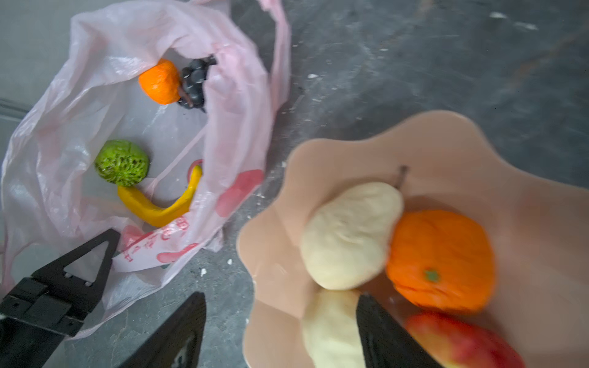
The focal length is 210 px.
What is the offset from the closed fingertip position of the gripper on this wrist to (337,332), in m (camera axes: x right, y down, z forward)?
(0.041, 0.048, 0.052)

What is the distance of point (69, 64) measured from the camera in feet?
0.657

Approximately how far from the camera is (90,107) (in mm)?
256

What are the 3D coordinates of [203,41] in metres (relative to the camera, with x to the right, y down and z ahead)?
(-0.070, -0.120, 0.185)

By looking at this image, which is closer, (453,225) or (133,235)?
(453,225)

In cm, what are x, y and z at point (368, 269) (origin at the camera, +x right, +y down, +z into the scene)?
(6.1, 5.6, 14.5)

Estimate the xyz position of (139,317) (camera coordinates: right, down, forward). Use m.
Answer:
(-0.246, 0.216, 0.357)

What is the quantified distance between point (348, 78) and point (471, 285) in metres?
0.198

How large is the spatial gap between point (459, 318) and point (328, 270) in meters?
0.090

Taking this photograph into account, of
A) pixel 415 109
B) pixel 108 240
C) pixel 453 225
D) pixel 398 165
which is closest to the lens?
pixel 453 225

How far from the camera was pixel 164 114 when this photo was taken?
1.168 feet

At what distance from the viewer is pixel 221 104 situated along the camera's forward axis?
19.3 centimetres

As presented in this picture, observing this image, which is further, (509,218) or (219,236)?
(219,236)

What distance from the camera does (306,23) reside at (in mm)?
249

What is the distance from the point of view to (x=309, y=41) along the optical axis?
24.6cm

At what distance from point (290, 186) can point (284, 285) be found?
91mm

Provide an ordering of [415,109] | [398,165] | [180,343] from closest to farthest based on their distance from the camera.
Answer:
[180,343] < [398,165] < [415,109]

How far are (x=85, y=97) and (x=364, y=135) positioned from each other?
1.019ft

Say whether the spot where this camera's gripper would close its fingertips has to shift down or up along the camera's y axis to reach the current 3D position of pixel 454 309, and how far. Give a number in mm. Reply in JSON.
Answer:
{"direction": "down", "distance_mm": 24}

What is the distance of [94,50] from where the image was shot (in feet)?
0.669

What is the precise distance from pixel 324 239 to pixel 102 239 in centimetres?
29.4

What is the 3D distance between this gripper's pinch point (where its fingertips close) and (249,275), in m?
0.186

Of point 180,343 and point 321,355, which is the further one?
point 321,355

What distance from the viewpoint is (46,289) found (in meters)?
0.209

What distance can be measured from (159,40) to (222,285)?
283mm

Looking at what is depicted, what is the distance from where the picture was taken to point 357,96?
0.720 feet

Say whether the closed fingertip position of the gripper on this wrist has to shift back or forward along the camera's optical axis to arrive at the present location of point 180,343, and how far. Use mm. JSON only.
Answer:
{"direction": "back", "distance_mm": 26}
